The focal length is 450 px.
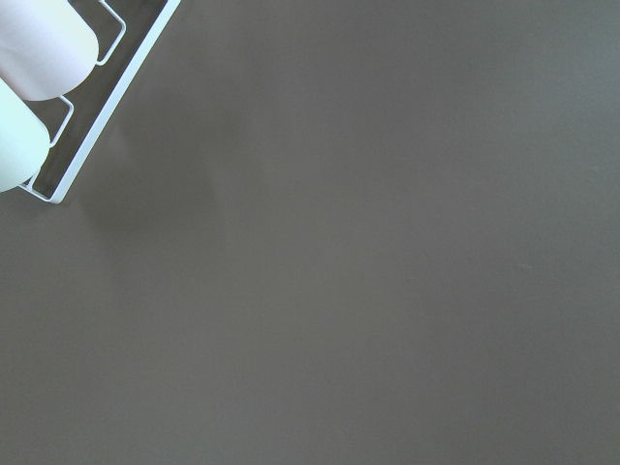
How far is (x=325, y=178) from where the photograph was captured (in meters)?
0.34

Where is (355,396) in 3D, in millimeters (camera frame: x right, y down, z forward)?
(32, 116, 323)

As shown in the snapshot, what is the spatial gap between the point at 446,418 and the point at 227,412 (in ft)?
0.51

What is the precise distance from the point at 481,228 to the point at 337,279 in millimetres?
113

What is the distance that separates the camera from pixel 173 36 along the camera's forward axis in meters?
0.35

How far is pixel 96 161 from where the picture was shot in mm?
351

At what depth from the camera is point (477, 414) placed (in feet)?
1.05

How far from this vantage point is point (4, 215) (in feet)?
1.14

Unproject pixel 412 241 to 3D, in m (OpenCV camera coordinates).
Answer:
(0.075, 0.005, 0.332)

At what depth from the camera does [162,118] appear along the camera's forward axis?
35.1cm

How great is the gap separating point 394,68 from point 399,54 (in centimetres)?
1.2

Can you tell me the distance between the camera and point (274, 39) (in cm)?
35.0

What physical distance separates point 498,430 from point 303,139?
25.3cm

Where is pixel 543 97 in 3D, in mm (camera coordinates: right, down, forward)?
(178, -105, 342)

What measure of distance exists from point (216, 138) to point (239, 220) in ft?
0.22

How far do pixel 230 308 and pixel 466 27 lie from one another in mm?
282

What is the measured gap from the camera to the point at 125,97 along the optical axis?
354 millimetres

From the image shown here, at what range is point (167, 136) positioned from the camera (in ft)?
1.15
